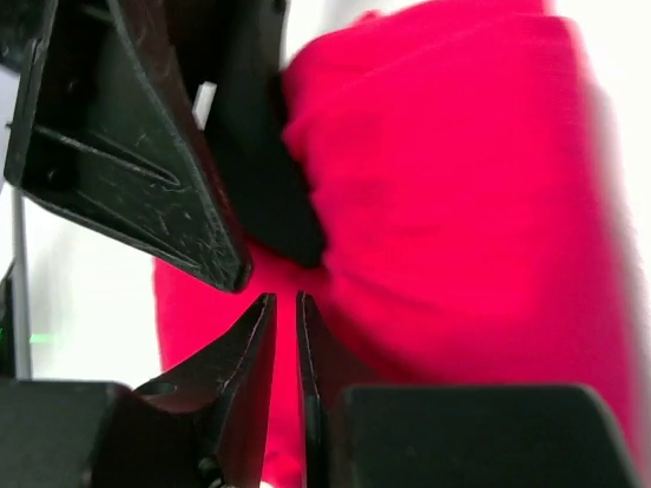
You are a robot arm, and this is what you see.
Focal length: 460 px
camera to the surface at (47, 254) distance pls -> 52.8 cm.
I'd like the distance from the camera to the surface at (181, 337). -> 22.8 cm.
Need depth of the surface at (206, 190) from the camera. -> 13.8 cm.
